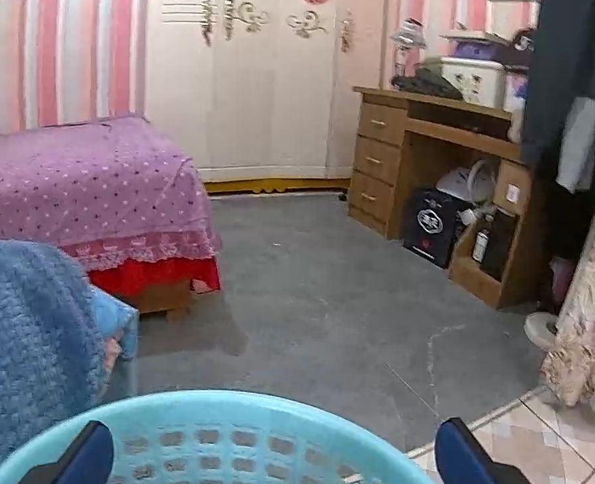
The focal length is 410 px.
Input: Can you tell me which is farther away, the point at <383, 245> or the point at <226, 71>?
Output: the point at <226, 71>
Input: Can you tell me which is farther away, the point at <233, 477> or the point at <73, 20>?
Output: the point at <73, 20>
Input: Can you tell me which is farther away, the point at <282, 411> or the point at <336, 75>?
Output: the point at <336, 75>
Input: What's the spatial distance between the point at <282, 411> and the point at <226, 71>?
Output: 7.8 feet
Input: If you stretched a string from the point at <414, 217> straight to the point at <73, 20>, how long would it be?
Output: 8.3 feet
